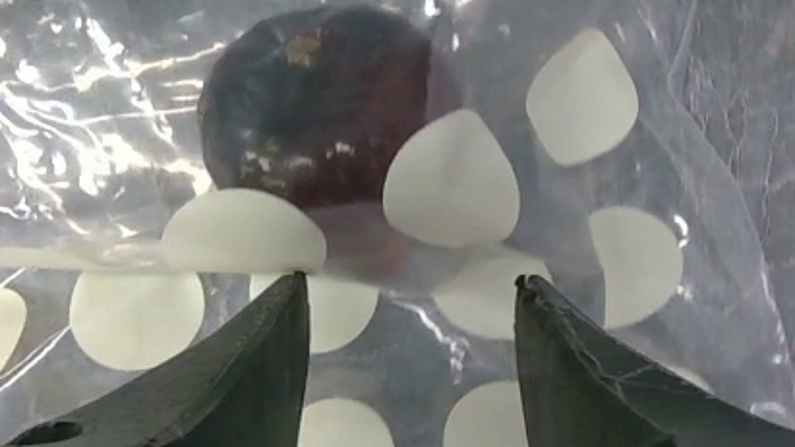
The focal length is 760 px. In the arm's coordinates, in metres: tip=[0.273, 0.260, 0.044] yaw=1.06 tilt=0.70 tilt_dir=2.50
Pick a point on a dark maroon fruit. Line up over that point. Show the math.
Dark maroon fruit: at (314, 99)
Spot straight below the gripper: (405, 270)
Gap right in the picture ≈ -0.017 m
Gap up in the picture ≈ 0.037 m
Picture right, in the arm's axes = (cos(yaw), sin(yaw)) = (cos(1.06), sin(1.06)) = (0.489, 0.872)
Picture up, in the arm's axes = (-sin(yaw), cos(yaw)) = (-0.872, 0.489)
Move = gap right × picture right + gap up × picture up = -0.017 × (0.489, 0.872) + 0.037 × (-0.872, 0.489) = (-0.041, 0.003) m
New position = tip + move = (0.273, 0.260) + (-0.041, 0.003) = (0.232, 0.263) m
Length of the move = √((-0.041)² + 0.003²) = 0.041 m
Lined up before moving (within 0.02 m)? 0.041 ≥ 0.02, so no
